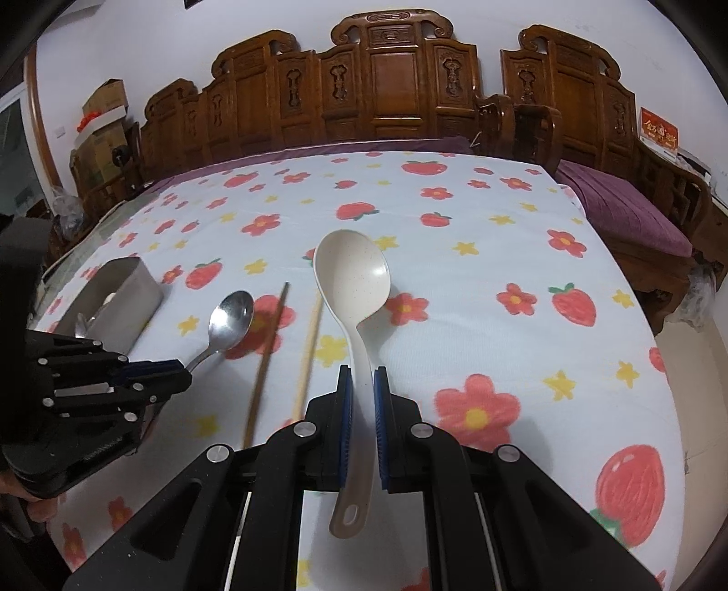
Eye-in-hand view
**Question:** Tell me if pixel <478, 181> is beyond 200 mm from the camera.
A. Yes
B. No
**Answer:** A.

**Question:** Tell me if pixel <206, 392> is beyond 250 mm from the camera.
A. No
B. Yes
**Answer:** A.

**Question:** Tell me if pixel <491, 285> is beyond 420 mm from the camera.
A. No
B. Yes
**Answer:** A.

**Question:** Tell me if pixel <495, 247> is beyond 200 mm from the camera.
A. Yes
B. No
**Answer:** A.

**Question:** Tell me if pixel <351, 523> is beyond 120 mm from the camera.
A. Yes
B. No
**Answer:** B.

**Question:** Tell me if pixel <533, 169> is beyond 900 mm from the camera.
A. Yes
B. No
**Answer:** B.

